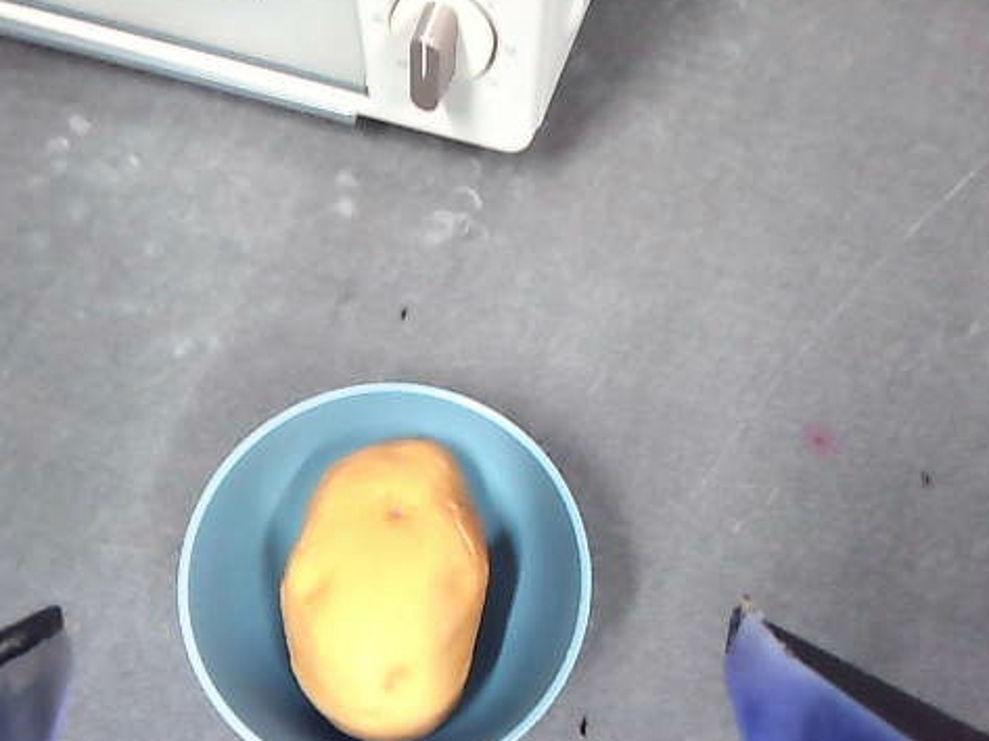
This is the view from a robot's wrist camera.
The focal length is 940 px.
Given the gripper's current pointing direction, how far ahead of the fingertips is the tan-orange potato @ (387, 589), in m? around 0.117 m
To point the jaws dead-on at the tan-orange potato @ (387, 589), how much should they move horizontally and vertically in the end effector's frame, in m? 0.003 m left, 0.059 m down
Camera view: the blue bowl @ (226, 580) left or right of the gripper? left
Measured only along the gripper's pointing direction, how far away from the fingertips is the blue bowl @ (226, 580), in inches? around 5.1 in
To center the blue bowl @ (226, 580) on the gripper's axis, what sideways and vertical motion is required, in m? 0.051 m left, 0.064 m down
